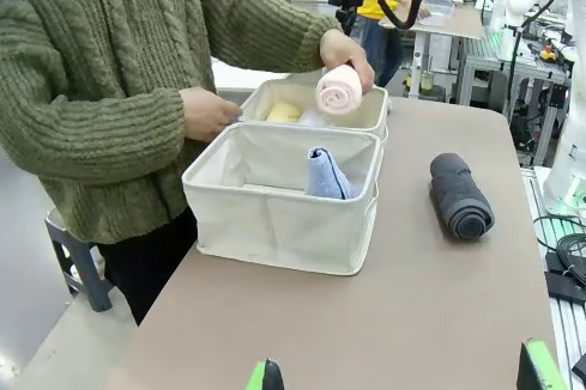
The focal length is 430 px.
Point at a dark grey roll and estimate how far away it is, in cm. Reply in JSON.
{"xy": [465, 212], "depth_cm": 70.1}
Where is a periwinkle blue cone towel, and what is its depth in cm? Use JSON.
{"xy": [328, 182], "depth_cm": 59.4}
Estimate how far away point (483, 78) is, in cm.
368.1
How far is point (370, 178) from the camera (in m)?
0.635
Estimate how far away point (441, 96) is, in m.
2.921
